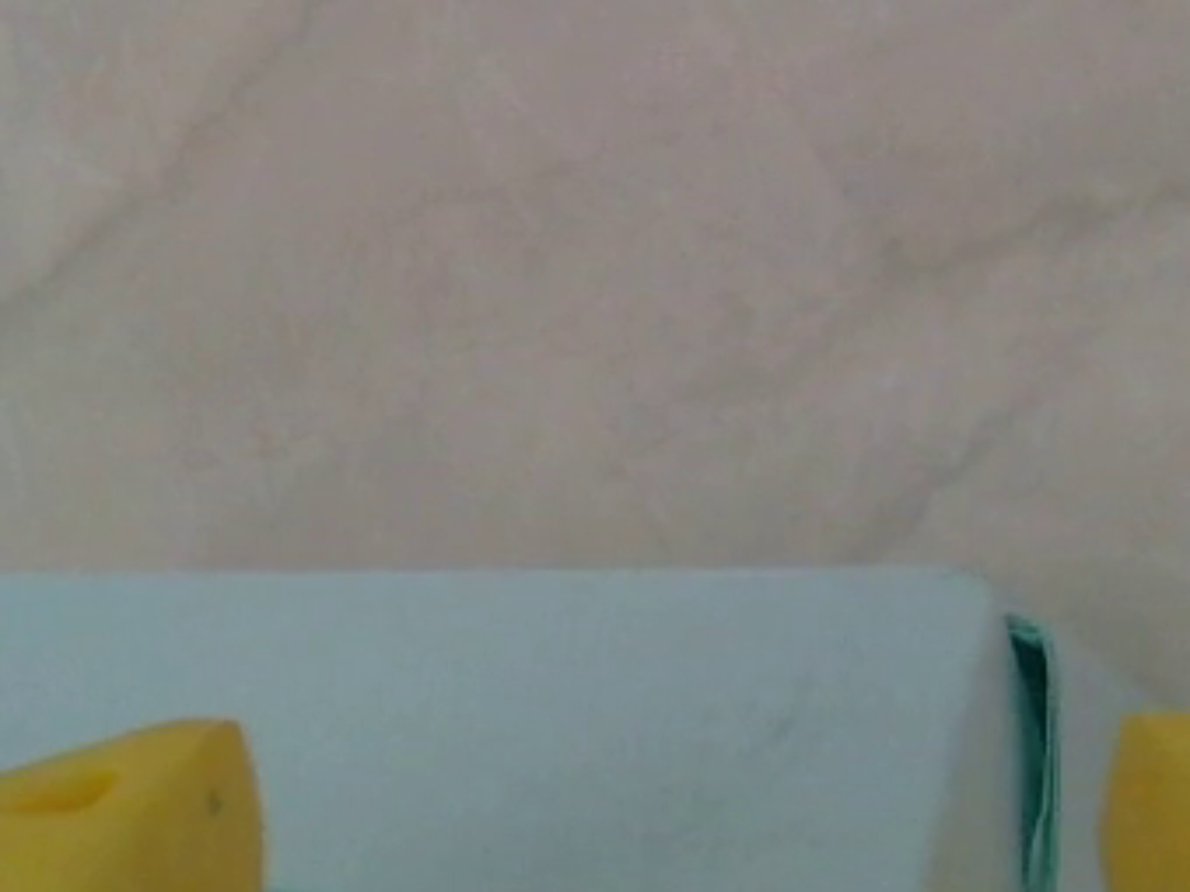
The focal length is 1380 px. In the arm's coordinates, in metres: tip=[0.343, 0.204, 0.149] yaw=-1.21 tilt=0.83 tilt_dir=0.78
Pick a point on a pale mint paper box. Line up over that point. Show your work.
Pale mint paper box: at (645, 834)
Going straight down, the gripper lands at: (800, 765)
Offset right in the picture ≈ -0.012 m
Offset up in the picture ≈ -0.005 m
Picture right, in the arm's axes = (cos(yaw), sin(yaw)) = (cos(-1.21), sin(-1.21)) = (0.353, -0.936)
Picture up, in the arm's axes = (-sin(yaw), cos(yaw)) = (0.936, 0.353)
Move = offset right · picture right + offset up · picture up = -0.012 · (0.353, -0.936) + (-0.005) · (0.936, 0.353) = (-0.009, 0.009) m
Goal = tip + move = (0.343, 0.204) + (-0.009, 0.009) = (0.334, 0.213) m
Distance to move = √((-0.009)² + 0.009²) = 0.013 m
Lined up before moving (within 0.02 m)? 0.013 < 0.02, so yes
